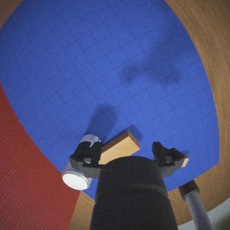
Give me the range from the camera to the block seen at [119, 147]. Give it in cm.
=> 25.4 centimeters
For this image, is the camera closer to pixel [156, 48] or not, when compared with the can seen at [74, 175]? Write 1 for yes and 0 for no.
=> 0
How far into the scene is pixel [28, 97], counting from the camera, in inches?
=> 10.3 inches
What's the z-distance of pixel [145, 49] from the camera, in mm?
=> 209 millimeters
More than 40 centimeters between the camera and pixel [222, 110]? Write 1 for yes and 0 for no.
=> 1
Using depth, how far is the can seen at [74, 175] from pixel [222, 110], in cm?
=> 141.0 centimeters
